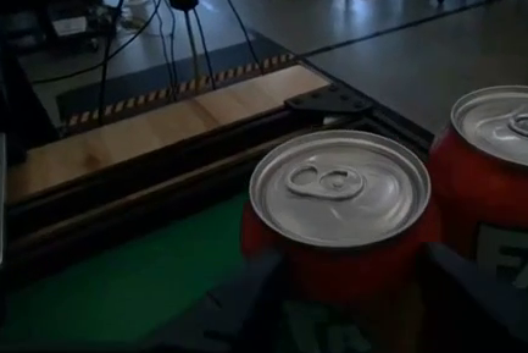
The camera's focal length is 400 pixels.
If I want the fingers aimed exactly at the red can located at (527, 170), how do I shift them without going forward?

right by 0.058 m / up by 0.019 m

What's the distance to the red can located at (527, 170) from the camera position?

0.120 m

